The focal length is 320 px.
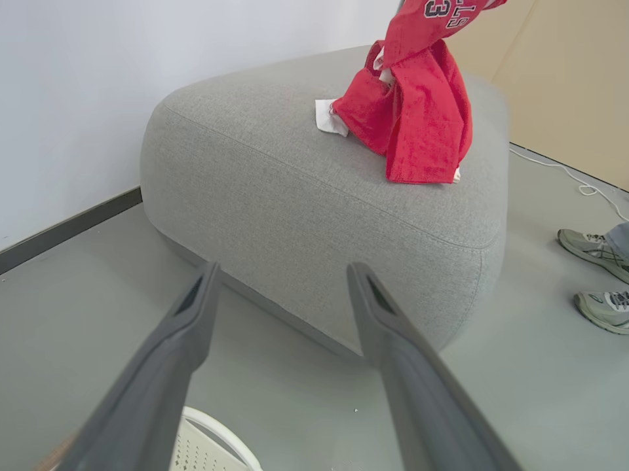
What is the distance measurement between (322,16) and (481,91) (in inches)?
22.93

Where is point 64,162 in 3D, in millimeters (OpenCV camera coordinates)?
(-483, -143, 579)

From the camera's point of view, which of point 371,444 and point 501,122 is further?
point 501,122

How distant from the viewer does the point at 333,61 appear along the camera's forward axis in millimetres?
775

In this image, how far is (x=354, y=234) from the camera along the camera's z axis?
39.9 cm

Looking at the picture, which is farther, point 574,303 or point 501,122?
point 574,303

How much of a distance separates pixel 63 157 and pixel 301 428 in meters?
0.658

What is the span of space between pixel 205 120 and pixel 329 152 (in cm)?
19.0

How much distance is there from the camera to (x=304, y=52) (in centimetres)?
112.9

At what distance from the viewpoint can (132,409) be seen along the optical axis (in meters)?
0.056

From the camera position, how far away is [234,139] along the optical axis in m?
0.442

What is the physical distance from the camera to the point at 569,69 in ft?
5.538

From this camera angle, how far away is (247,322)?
0.616 m

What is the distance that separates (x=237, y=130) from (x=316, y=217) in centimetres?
17.0

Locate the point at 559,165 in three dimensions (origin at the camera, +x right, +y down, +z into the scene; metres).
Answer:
(1.409, -0.405, 1.902)

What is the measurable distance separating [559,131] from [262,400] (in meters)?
2.150

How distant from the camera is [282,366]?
568 mm

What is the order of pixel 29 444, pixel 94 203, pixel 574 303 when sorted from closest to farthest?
1. pixel 29 444
2. pixel 94 203
3. pixel 574 303

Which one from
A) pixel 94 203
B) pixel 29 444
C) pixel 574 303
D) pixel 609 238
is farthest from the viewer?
pixel 609 238

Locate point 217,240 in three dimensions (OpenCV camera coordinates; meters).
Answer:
(-0.156, 0.009, 0.507)

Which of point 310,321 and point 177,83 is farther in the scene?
point 177,83

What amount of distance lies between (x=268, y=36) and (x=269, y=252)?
2.467 feet

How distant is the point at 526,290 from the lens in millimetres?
917
